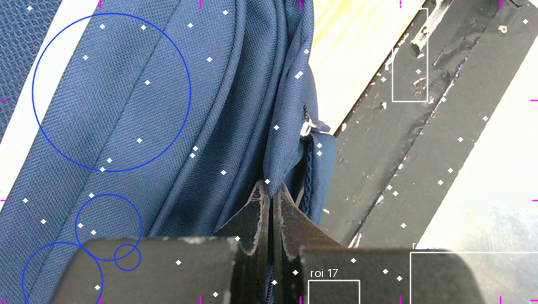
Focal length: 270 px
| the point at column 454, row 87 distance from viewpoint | 254 millimeters |
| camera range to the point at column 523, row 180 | 265 millimeters |
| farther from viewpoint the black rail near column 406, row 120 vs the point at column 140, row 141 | the black rail near column 406, row 120 |
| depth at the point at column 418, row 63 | 249 millimeters |
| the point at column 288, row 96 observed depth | 125 millimeters |
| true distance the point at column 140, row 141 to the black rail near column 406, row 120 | 219 millimeters |
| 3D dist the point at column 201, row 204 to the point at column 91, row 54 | 73 millimeters |
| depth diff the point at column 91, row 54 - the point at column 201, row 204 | -31 millimeters |
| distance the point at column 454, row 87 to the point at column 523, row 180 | 117 millimeters |
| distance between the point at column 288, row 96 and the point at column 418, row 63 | 185 millimeters |
